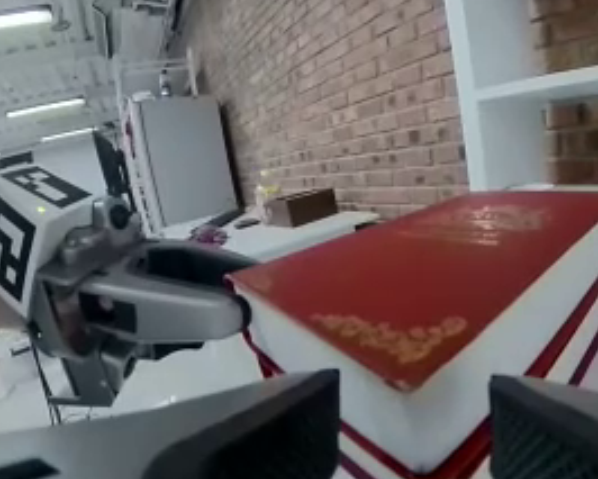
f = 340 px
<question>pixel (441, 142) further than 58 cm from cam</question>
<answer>yes</answer>
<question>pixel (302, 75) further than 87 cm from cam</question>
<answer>yes</answer>
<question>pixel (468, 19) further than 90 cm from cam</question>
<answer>no</answer>
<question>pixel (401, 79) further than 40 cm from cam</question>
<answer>yes</answer>
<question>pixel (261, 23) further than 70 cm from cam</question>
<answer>yes</answer>
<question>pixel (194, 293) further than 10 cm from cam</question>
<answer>yes</answer>
